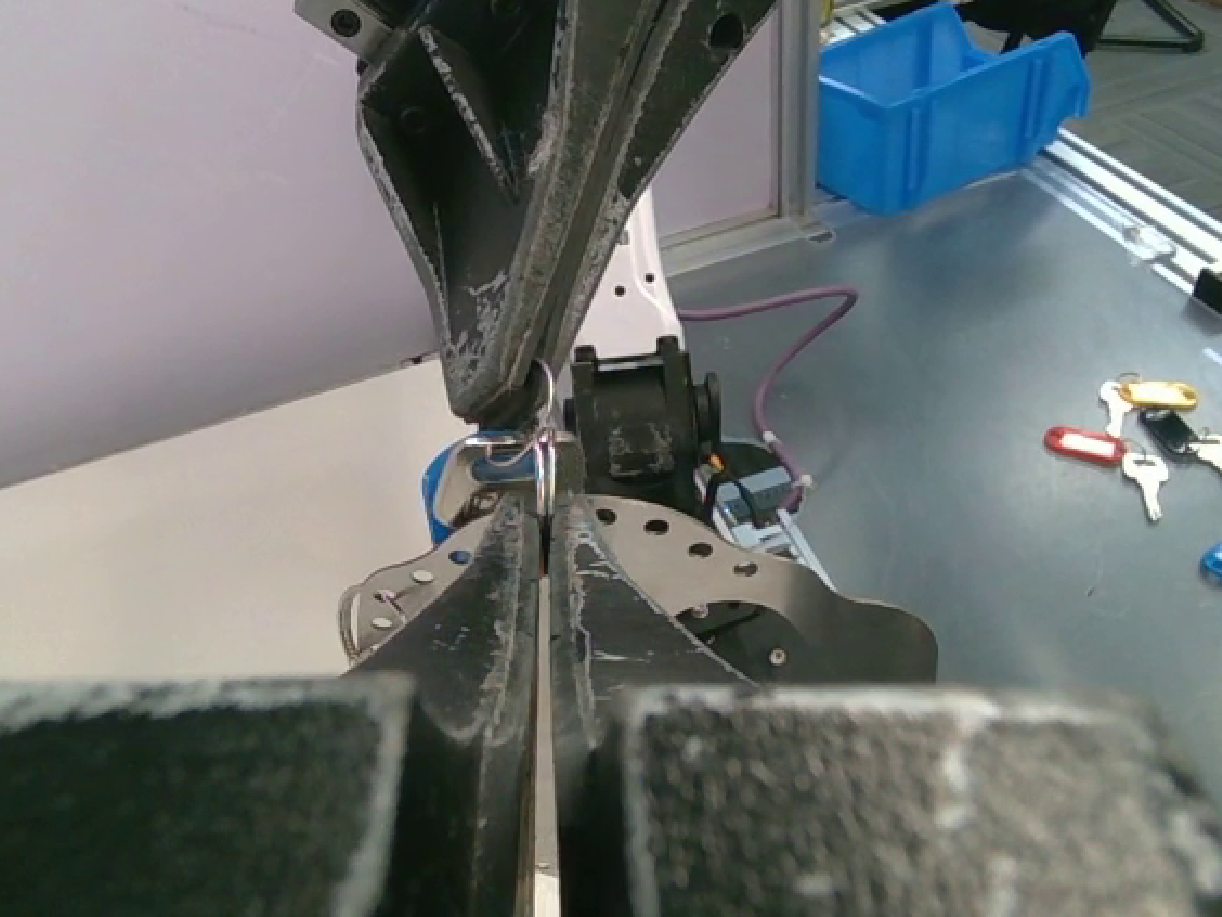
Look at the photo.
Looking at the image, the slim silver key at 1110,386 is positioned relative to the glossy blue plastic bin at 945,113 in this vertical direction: down.
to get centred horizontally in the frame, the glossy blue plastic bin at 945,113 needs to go left.
